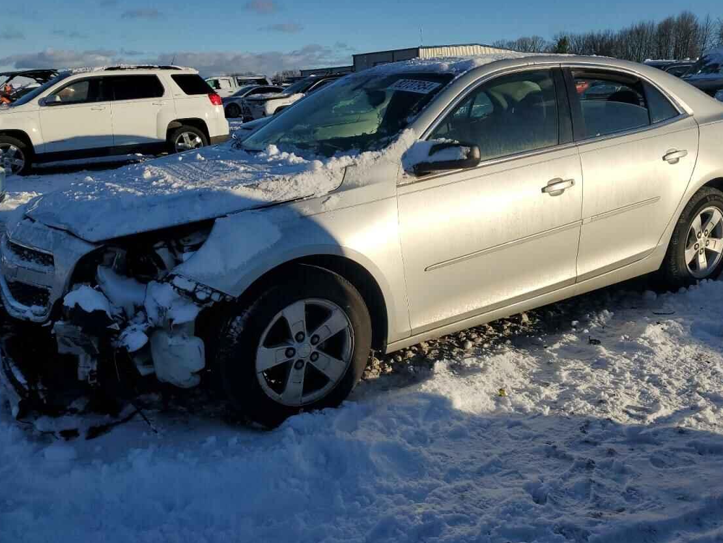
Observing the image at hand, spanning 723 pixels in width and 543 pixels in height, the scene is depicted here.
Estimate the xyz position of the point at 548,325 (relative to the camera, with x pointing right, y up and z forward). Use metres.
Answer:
(1.24, -0.36, 4.21)

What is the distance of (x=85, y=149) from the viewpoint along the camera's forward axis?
444 inches

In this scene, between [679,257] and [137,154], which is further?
[137,154]

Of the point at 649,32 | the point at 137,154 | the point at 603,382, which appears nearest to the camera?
the point at 603,382

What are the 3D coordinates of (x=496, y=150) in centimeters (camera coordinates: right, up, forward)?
(75, 67, 354)

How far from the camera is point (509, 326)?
166 inches

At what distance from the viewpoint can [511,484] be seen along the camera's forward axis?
8.36 ft

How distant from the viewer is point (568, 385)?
3.38 meters

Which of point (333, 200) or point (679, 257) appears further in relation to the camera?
point (679, 257)

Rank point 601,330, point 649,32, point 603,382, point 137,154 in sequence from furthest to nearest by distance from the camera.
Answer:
point 649,32, point 137,154, point 601,330, point 603,382

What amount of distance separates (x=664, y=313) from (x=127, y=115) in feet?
32.8

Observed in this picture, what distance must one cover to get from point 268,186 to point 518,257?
146 cm

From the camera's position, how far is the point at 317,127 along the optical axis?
3.90 metres

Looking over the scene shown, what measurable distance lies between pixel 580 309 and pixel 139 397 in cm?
296

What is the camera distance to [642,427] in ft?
9.60

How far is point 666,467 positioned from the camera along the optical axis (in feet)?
8.57

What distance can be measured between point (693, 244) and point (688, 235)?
3.9 inches

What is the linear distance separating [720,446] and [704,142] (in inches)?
93.9

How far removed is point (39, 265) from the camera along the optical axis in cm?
296

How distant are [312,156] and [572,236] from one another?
1580mm

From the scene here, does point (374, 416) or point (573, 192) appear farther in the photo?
point (573, 192)

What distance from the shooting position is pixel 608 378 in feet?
11.3

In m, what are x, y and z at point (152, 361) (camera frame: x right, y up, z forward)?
(-0.91, -0.39, 2.78)
